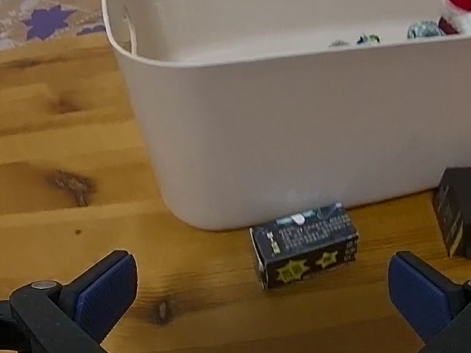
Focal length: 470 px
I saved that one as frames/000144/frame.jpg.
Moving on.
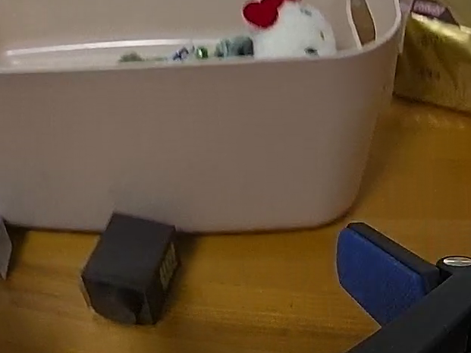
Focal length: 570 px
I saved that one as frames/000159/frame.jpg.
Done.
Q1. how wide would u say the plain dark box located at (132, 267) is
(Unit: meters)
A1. That'd be about 0.041 meters.

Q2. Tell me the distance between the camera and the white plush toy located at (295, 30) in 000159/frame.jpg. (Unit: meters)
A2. 0.311 meters from the camera.

